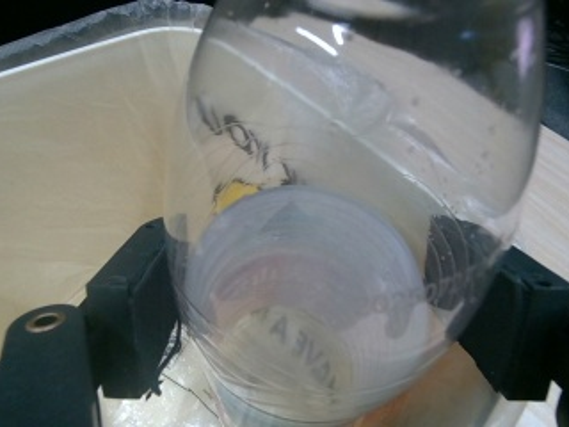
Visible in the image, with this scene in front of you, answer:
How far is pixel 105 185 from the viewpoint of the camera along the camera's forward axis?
6.86 inches

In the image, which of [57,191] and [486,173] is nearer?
[57,191]

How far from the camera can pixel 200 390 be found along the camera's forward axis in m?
0.196

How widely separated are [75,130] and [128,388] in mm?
113

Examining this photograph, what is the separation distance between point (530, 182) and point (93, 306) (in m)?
0.348

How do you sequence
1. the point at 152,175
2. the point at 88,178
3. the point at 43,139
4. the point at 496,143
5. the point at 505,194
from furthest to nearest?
the point at 496,143 → the point at 505,194 → the point at 152,175 → the point at 88,178 → the point at 43,139

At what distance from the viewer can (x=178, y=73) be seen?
157 millimetres

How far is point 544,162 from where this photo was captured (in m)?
0.336

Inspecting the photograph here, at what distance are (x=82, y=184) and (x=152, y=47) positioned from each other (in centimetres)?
6.6

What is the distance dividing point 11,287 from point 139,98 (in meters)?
0.103

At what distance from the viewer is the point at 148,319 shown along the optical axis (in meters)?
0.073

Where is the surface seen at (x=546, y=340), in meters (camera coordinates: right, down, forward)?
(0.048, 0.023, 0.071)

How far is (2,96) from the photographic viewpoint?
0.123 m

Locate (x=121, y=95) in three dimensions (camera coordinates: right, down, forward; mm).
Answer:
(-64, -47, 150)

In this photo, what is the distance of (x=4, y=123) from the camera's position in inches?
5.02

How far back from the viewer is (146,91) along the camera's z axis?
0.157 m

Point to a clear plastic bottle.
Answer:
(351,221)

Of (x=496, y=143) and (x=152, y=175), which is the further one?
(x=496, y=143)
